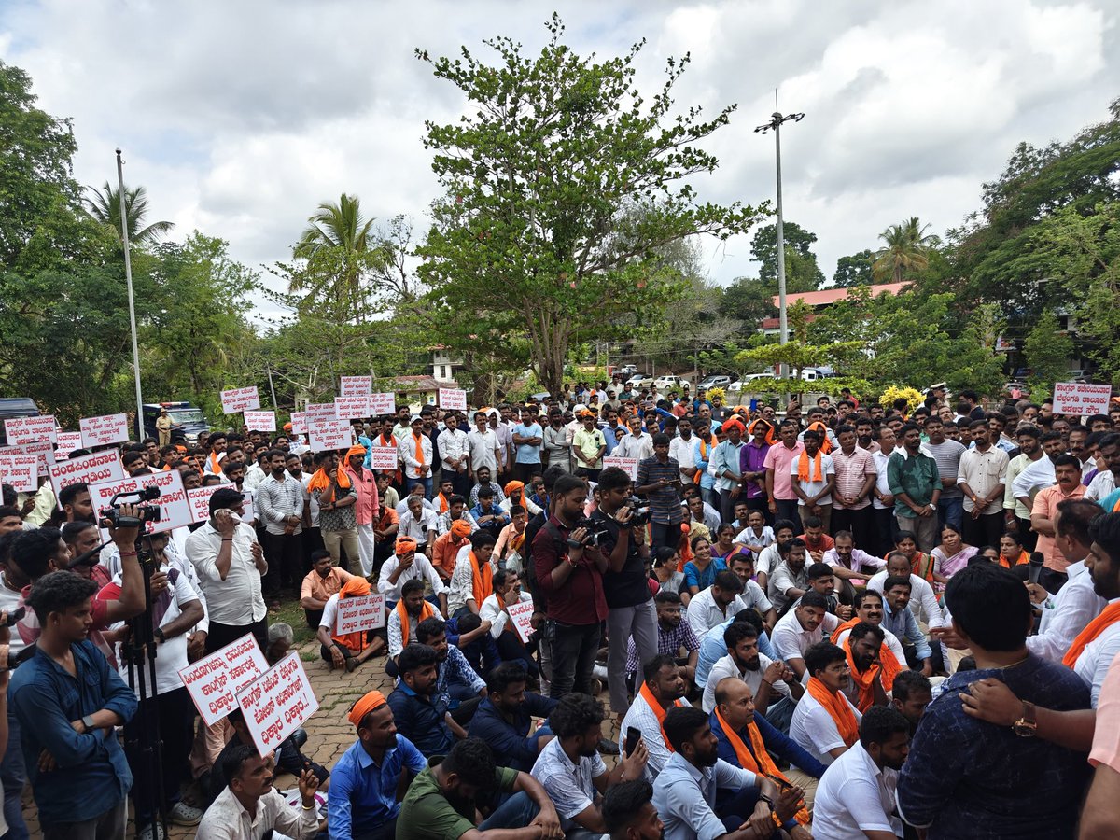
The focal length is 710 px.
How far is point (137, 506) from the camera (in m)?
3.744
